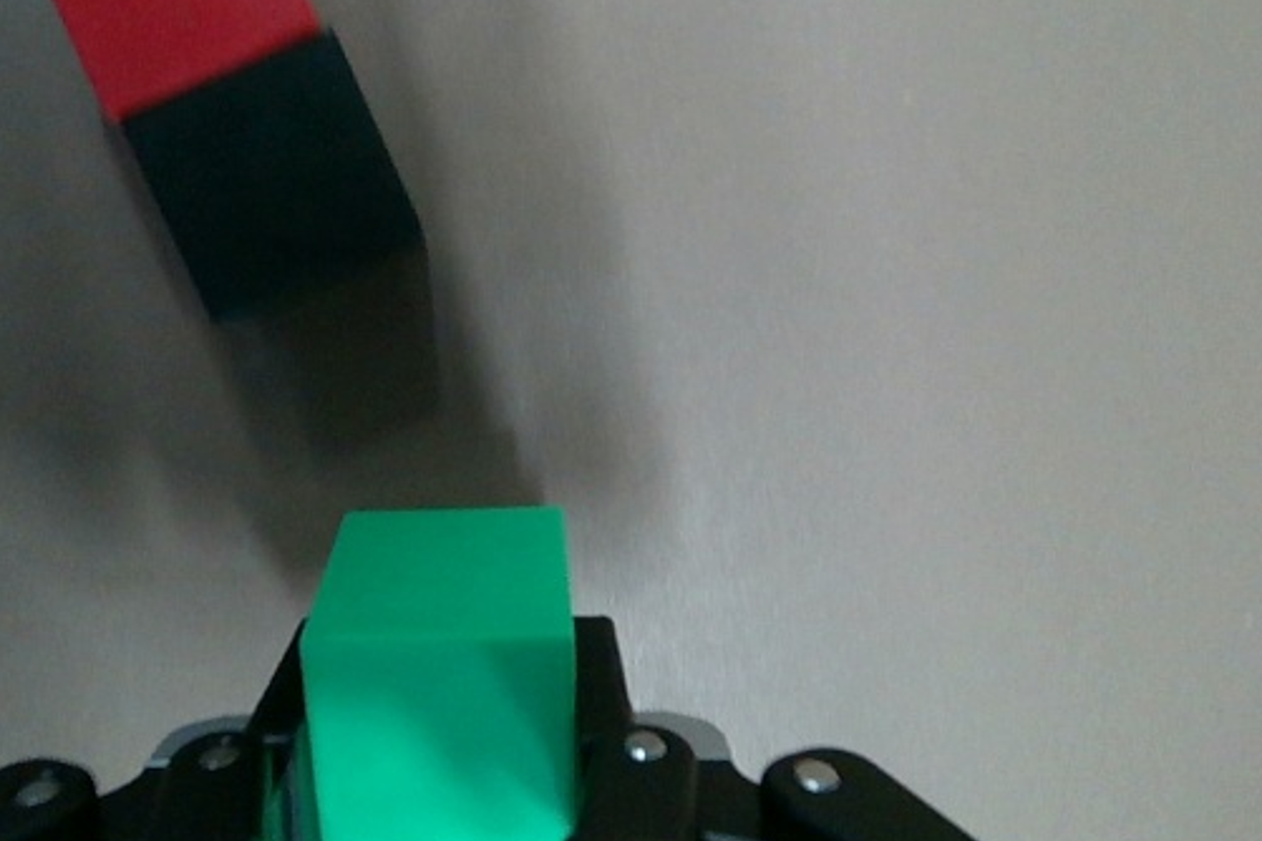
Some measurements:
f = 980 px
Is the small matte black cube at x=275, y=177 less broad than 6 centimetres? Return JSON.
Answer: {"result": true}
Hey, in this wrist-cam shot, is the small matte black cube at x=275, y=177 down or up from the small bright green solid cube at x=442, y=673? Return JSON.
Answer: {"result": "up"}
